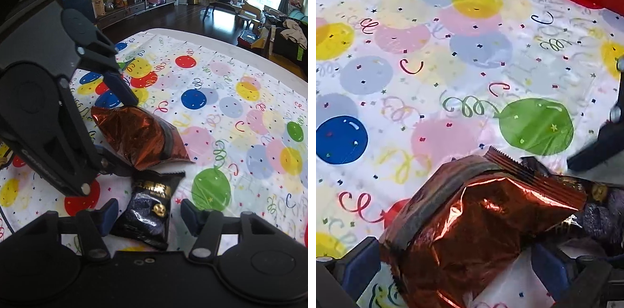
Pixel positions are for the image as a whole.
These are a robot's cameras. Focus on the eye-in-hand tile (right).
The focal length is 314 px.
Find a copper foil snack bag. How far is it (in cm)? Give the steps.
Location: (481, 231)
Endpoints: (399, 287), (530, 170)
Span in pixels = sqrt((530 - 399)^2 + (287 - 170)^2) = 176 px
Physical span: about 8.1 cm
Distance = focal length * physical span / span in pixels = 314 * 8.1 / 176 = 14.5 cm
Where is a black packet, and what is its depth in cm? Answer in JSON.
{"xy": [609, 211], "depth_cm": 15.7}
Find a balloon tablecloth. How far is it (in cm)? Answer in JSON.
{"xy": [375, 77], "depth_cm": 23.4}
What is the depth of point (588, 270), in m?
0.094
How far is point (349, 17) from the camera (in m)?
0.265
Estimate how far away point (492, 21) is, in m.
0.248
